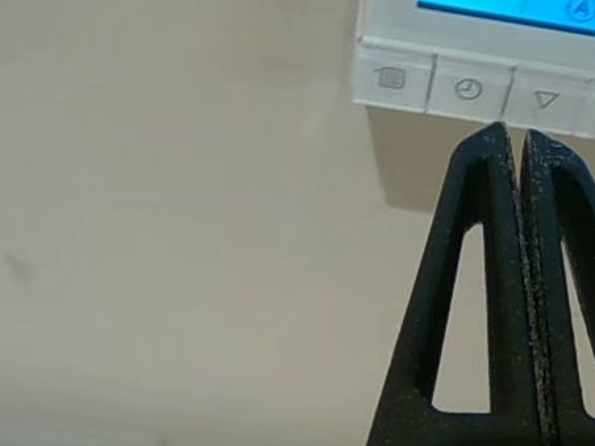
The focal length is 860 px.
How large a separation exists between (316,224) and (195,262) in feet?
0.130

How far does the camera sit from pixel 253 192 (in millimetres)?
228

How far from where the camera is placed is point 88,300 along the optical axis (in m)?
0.271

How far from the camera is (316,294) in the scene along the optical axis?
25.3cm

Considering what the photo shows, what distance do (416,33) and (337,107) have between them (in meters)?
0.041

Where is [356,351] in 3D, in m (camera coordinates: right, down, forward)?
(0.019, 0.040, 0.270)

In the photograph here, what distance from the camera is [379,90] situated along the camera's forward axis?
0.176 metres

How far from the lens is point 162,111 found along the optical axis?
21.3 centimetres

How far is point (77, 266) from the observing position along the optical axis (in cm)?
25.9

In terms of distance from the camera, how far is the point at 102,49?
20.4cm

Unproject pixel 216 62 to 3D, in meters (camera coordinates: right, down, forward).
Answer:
(-0.018, -0.037, 0.200)

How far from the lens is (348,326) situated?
0.261 meters

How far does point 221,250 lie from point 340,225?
3.6 cm

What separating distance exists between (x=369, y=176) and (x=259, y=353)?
85 millimetres

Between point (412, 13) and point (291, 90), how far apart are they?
4.6 cm

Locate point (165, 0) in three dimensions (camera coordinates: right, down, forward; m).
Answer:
(-0.028, -0.048, 0.191)

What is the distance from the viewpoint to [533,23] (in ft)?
0.525
